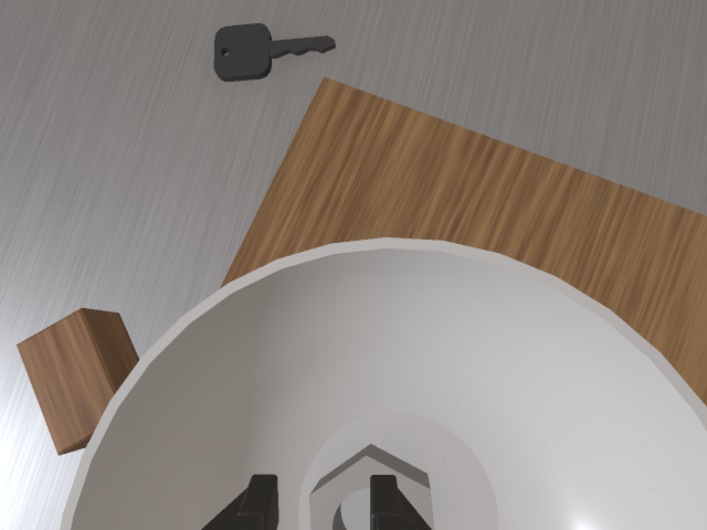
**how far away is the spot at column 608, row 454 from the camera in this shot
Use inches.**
5.7 inches

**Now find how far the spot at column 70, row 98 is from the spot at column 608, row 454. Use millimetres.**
255 millimetres

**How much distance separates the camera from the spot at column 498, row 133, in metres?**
0.194 metres

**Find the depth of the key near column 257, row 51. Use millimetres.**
208 millimetres

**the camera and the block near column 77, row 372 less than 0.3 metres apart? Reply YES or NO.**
YES

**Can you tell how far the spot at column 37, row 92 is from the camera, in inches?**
8.7 inches

